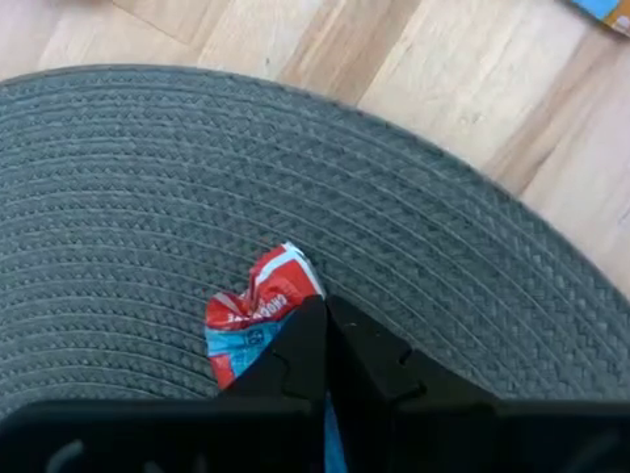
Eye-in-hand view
Let me know the depth of the grey woven mat near (x=59, y=224). Answer in mm.
=> About 125 mm from the camera.
Give me the range from the camera to the point at (x=187, y=42). Answer in mm.
=> I'd estimate 118 mm.
Is the point at (x=351, y=234) more distant from the camera than 260 mm? True or false?
=> false
From the camera, how far is the point at (x=80, y=256)? Answer in mm.
=> That's 125 mm.
How far is the grey woven mat near (x=59, y=224) located from the point at (x=499, y=277)? Answer in mm.
=> Straight line: 127 mm.
